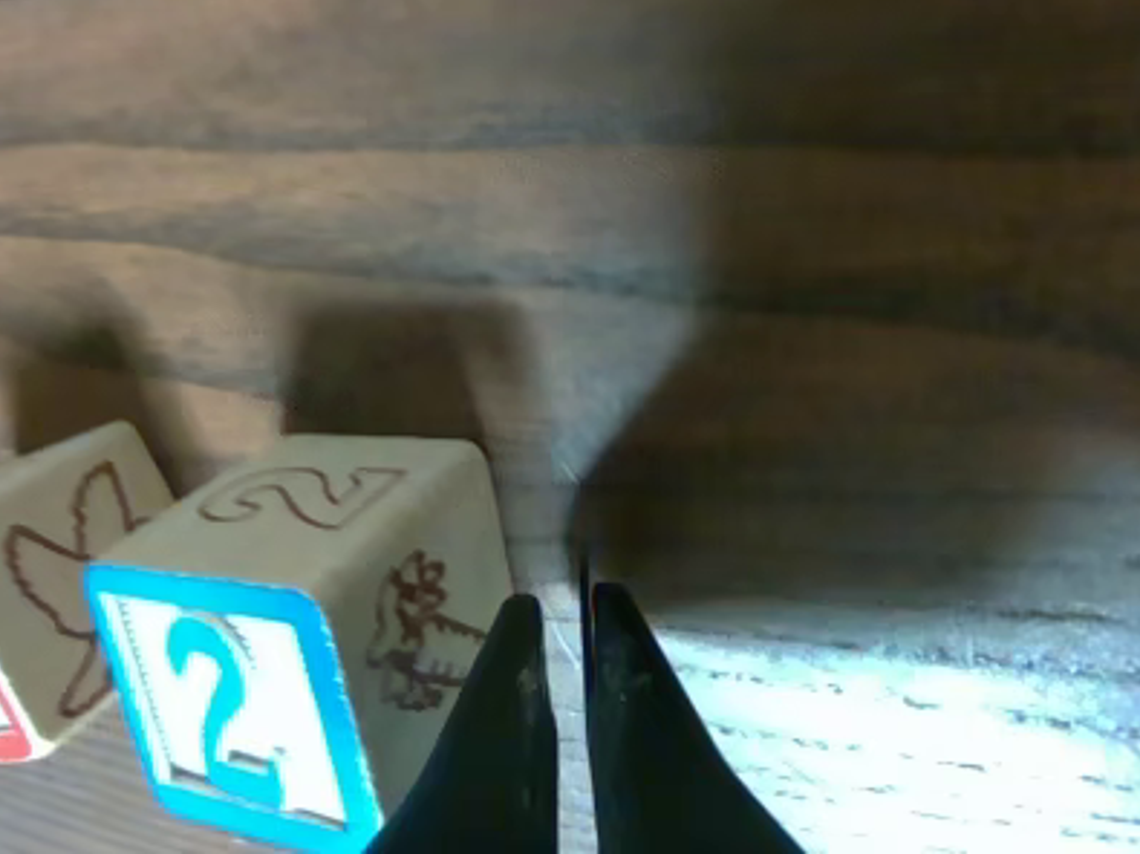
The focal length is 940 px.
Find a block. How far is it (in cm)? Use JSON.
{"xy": [298, 598], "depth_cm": 7.9}
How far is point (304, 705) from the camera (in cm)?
8.2
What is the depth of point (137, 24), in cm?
10.4
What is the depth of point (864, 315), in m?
0.08
